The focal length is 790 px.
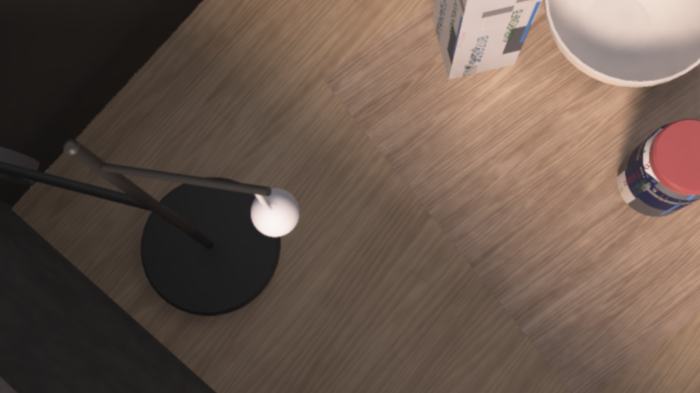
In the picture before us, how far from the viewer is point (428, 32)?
845mm

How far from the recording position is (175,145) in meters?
0.83

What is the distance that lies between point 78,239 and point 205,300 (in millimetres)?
152

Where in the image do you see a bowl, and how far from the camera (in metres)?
(635,15), 0.835 metres

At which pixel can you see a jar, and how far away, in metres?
(674, 167), 0.695 metres

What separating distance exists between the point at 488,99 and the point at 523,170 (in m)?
0.08

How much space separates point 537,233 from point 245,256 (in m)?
0.29

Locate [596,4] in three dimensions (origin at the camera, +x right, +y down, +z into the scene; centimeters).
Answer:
(26.2, -20.4, 84.0)

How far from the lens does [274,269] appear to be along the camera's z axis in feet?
2.58

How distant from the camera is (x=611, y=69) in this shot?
817mm

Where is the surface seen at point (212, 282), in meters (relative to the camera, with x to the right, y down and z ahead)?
(-0.136, 0.086, 0.783)

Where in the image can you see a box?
(487, 9)

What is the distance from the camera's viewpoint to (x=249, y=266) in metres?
0.79

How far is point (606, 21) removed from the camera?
835 mm

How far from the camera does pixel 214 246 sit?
79.1 cm

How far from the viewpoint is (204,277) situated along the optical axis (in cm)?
78.5

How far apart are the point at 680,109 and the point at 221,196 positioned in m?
0.48

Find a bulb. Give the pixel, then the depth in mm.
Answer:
(278, 213), 472 mm
